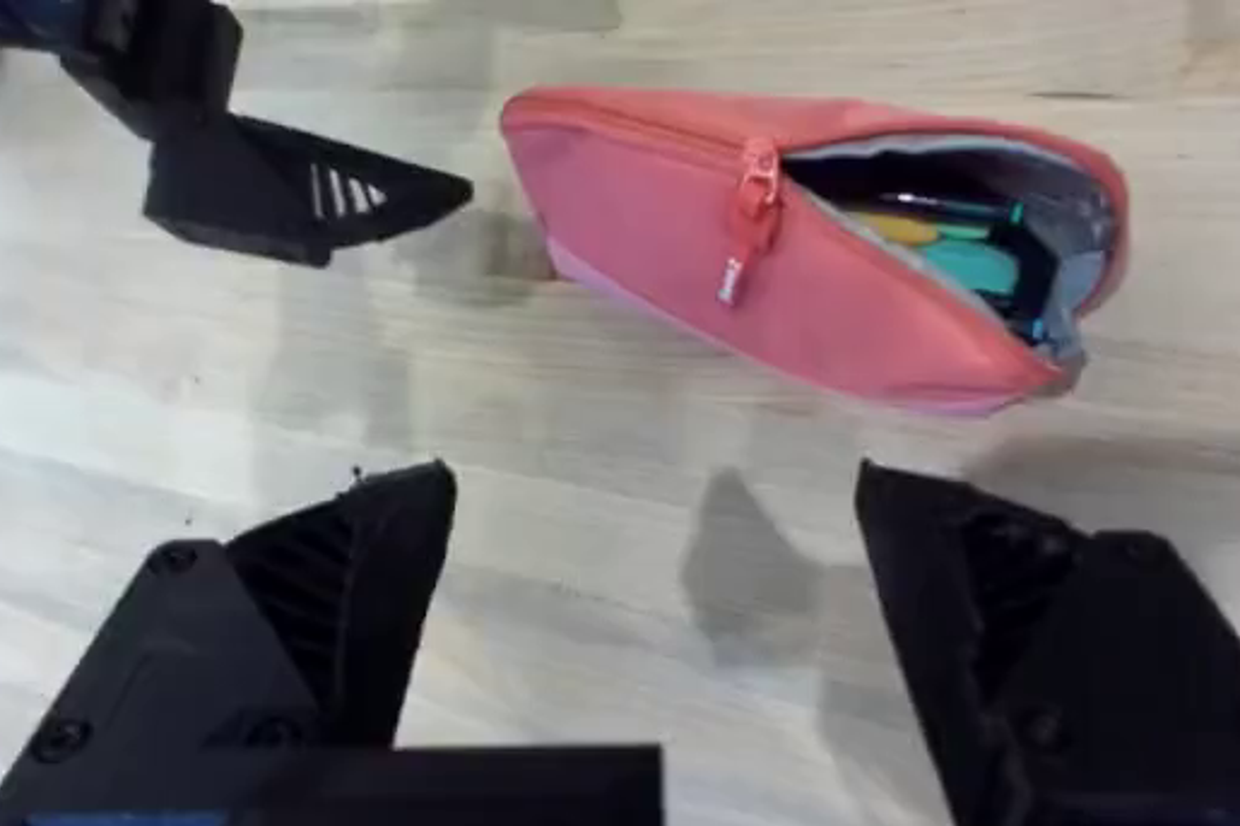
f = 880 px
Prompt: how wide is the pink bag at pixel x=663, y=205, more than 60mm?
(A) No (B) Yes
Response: B

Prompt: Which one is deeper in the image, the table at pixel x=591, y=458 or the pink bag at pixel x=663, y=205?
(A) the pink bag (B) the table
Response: B

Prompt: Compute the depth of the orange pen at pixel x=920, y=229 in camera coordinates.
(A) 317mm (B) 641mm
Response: A

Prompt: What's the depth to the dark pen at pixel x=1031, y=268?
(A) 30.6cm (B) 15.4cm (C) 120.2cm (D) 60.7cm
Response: A

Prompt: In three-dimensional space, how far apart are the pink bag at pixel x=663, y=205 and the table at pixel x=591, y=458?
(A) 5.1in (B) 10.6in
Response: A

